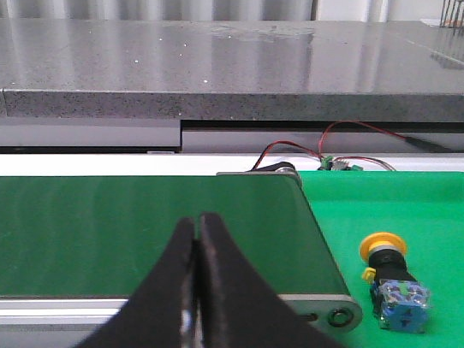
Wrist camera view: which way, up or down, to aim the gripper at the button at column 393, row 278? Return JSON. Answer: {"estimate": "down"}
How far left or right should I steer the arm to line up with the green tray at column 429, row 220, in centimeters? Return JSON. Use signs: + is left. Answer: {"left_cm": -24.0}
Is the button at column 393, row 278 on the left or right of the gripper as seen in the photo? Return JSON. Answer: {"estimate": "right"}
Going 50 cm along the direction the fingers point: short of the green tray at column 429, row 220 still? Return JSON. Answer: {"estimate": false}
